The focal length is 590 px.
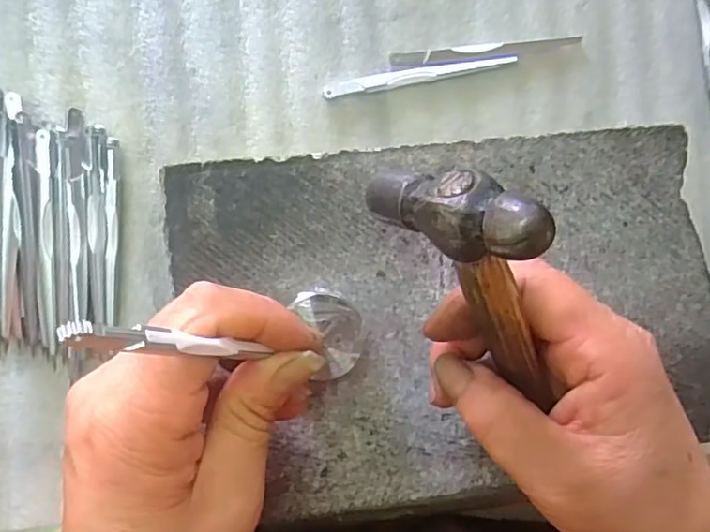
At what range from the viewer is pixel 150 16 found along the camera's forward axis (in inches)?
11.19

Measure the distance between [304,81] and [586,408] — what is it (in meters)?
0.20

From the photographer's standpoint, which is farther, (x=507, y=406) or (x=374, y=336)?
(x=374, y=336)

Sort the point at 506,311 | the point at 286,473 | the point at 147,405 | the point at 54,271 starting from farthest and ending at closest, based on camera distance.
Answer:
the point at 54,271
the point at 286,473
the point at 506,311
the point at 147,405

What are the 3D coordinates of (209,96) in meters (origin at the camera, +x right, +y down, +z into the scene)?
(-0.072, -0.084, 0.289)

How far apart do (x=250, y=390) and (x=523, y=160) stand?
0.497 ft

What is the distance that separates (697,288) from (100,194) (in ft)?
0.91

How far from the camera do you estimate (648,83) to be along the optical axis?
1.063 ft

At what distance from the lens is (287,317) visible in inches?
7.35

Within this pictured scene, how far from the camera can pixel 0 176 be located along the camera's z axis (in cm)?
26.6

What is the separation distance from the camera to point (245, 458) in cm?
18.3

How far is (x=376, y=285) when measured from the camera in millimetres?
247

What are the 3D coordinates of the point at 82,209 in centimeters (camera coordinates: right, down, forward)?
(-12.7, -2.6, 27.1)

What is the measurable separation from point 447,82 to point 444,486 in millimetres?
199

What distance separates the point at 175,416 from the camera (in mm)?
162

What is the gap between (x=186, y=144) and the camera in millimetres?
287

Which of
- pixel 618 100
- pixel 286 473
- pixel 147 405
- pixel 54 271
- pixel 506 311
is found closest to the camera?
pixel 147 405

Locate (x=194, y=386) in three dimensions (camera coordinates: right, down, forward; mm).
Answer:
(-45, 34, 165)

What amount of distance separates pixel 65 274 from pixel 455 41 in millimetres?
226

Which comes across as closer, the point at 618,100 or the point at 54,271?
the point at 54,271

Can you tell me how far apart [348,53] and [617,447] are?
0.22 m

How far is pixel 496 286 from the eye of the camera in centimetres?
18.0

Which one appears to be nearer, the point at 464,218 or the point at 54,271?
the point at 464,218
